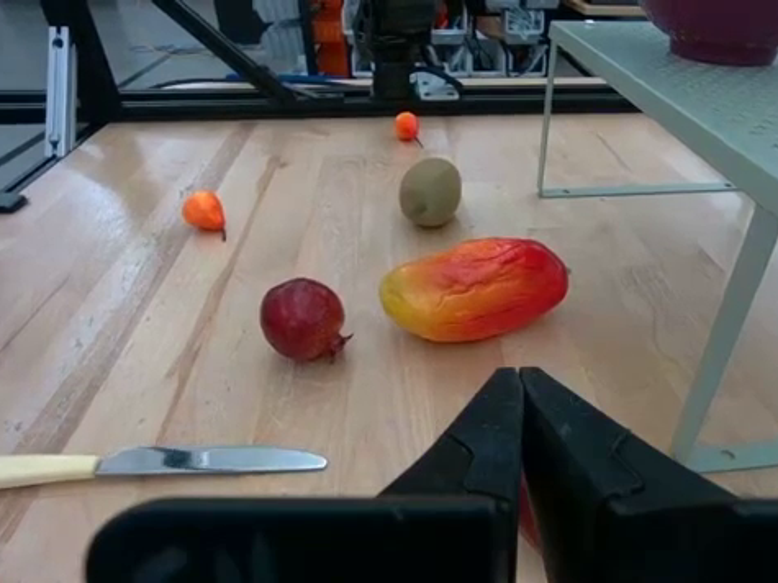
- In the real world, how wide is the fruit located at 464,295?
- 0.06 meters
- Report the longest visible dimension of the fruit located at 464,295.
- 0.12 meters
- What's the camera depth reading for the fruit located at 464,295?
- 0.32 meters
